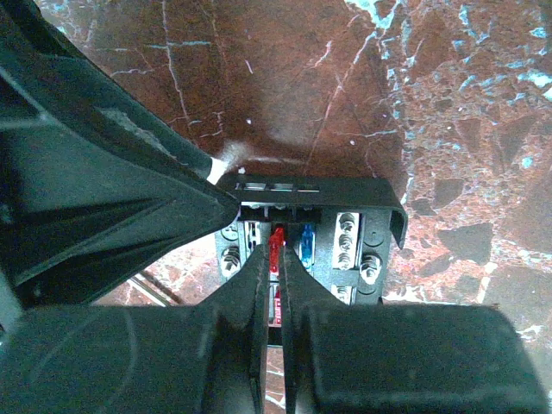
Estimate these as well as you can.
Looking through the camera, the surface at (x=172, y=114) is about 6.3 in away.
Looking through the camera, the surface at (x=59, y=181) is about 2.9 in away.
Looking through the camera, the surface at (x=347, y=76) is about 5.7 in away.
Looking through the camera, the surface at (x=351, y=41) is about 5.4 in away.
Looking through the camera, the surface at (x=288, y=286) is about 3.6 in away.
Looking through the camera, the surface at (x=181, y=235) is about 4.5 in away.
